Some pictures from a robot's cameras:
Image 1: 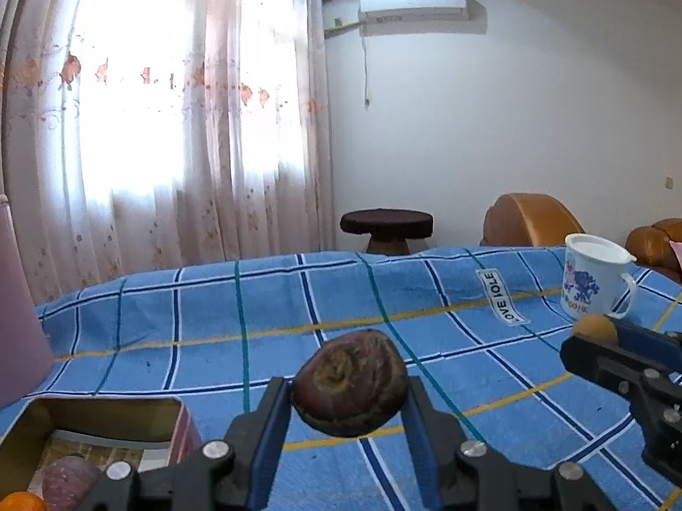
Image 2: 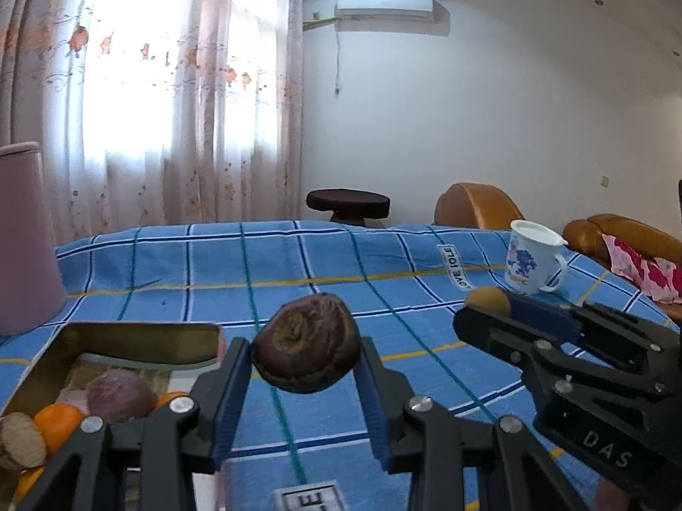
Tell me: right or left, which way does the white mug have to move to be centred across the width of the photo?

left

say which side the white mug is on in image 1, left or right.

right

